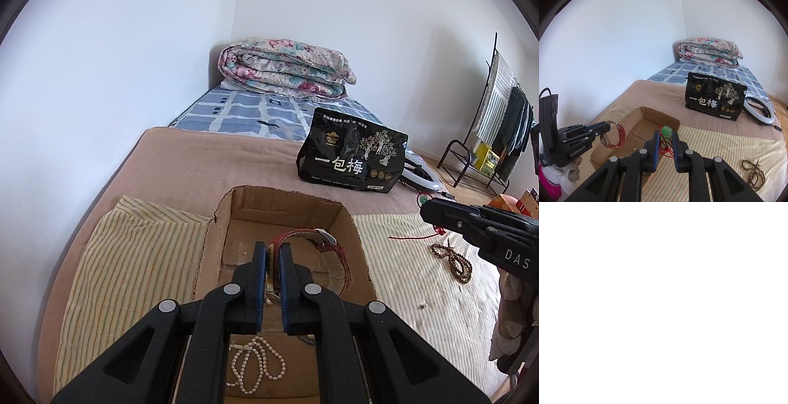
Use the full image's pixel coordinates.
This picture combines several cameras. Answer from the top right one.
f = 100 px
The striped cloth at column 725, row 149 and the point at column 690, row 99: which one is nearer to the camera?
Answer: The closer one is the striped cloth at column 725, row 149.
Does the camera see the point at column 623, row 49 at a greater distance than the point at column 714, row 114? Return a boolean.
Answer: True
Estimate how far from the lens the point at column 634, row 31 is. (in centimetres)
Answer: About 45.5cm.
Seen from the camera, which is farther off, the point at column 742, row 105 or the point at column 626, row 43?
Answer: The point at column 626, row 43 is farther.
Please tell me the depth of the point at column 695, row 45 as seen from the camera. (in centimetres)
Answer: The depth is 81.3cm.
